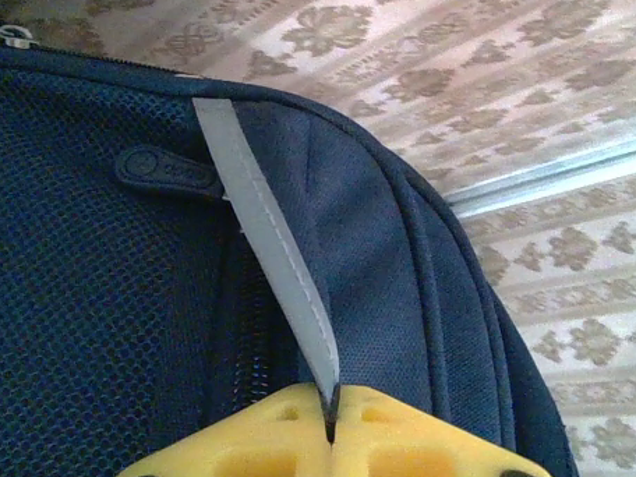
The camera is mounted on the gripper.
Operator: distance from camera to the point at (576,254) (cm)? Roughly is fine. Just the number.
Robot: 83
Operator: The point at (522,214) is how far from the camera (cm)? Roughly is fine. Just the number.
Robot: 89
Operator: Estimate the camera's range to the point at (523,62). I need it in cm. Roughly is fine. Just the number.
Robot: 49
